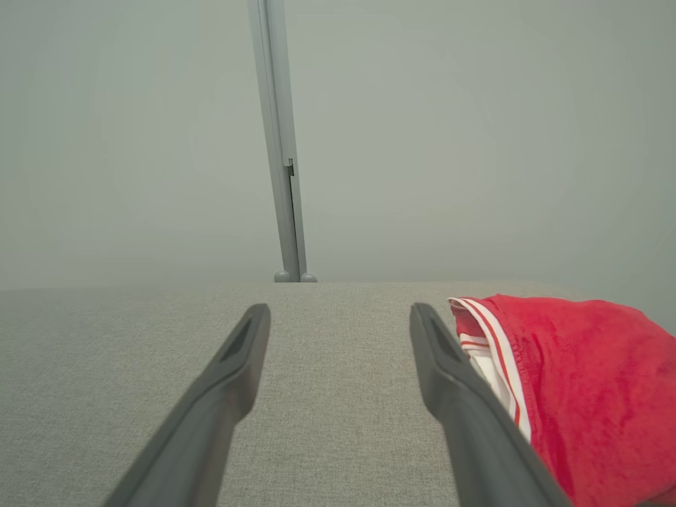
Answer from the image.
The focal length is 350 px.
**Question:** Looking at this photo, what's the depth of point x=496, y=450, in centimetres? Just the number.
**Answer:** 5.9

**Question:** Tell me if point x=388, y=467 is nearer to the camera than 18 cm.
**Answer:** No.

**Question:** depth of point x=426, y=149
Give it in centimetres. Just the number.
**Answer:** 70.0

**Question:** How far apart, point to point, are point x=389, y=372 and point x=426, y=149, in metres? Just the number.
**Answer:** 0.509

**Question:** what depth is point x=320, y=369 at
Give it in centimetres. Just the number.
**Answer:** 32.5

